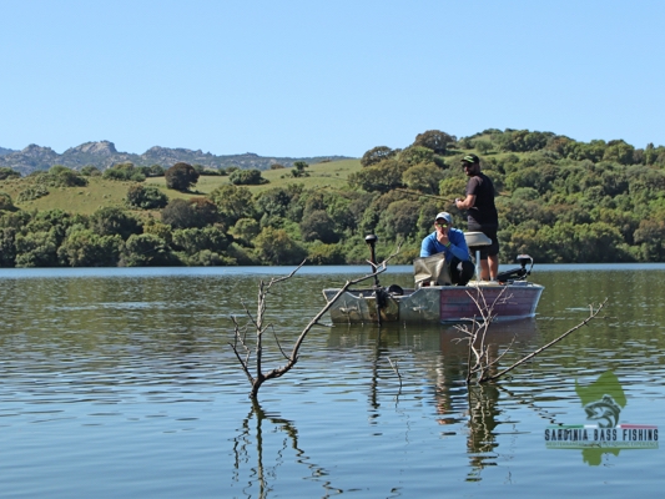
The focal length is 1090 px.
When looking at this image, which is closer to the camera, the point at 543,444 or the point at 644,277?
the point at 543,444

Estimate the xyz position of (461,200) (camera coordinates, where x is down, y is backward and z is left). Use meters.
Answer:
(-1.20, -26.49, -3.12)

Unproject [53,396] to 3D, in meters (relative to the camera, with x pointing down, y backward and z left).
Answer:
(2.06, -15.24, 3.93)

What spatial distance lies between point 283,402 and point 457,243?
12.1 m

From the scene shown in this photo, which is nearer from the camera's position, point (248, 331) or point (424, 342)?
point (424, 342)

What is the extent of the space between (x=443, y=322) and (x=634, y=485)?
1580 cm

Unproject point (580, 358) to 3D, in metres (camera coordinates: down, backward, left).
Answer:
(1.90, -19.01, -4.32)

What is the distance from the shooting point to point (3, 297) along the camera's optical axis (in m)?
45.1

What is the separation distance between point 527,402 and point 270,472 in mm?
4659

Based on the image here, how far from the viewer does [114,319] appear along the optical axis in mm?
30471

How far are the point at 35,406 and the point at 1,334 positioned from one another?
11.5 metres

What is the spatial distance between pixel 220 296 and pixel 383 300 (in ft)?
65.1

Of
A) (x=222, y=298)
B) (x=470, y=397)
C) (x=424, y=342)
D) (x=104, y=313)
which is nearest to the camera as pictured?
(x=470, y=397)

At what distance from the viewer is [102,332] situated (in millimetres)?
25934

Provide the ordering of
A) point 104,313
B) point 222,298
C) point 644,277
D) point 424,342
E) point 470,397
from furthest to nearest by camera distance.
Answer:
point 644,277
point 222,298
point 104,313
point 424,342
point 470,397

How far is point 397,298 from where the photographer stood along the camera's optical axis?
1035 inches

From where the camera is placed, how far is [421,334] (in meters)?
24.0

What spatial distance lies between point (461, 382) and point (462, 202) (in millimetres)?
10357

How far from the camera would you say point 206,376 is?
17221 mm

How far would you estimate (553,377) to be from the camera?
1651cm

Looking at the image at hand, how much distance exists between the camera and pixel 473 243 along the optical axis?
26353 millimetres

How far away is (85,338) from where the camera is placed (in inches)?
953

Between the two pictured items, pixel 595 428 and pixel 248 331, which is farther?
pixel 248 331
